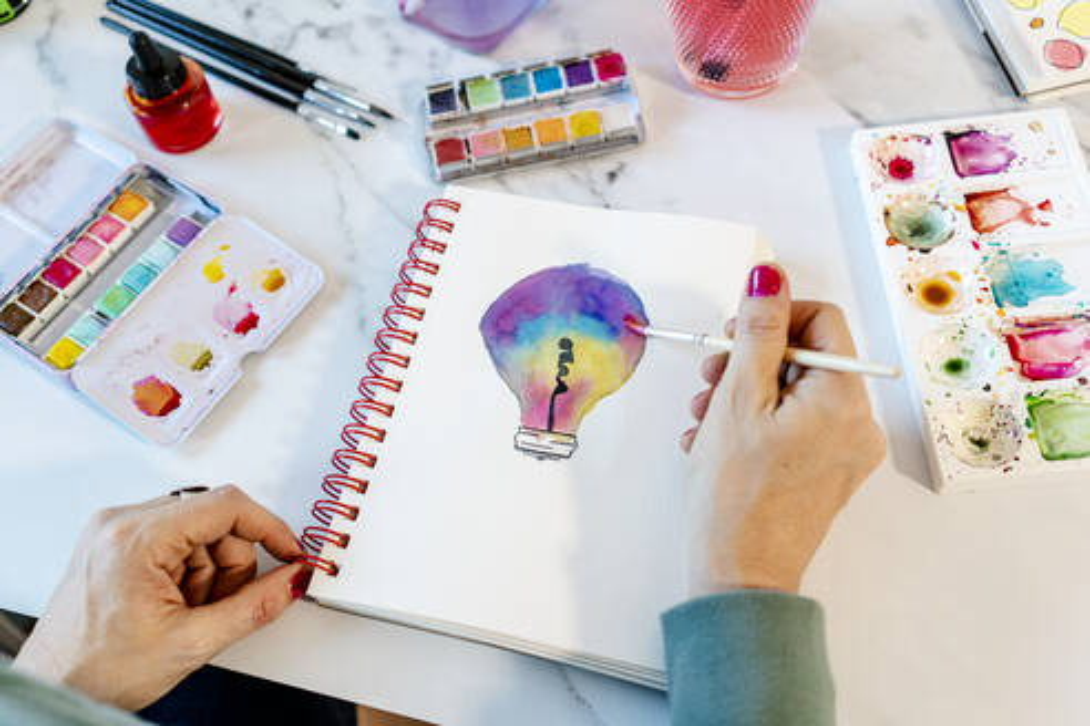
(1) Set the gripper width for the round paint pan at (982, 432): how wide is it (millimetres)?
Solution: about 37mm
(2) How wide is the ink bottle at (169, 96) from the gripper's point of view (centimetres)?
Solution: about 3.8cm
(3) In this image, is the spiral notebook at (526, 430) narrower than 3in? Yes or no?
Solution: no
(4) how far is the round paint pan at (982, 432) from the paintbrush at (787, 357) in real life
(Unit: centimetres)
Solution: about 10.5cm
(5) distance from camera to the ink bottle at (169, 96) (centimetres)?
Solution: about 71.4cm
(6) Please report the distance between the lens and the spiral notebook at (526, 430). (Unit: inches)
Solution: about 25.9in
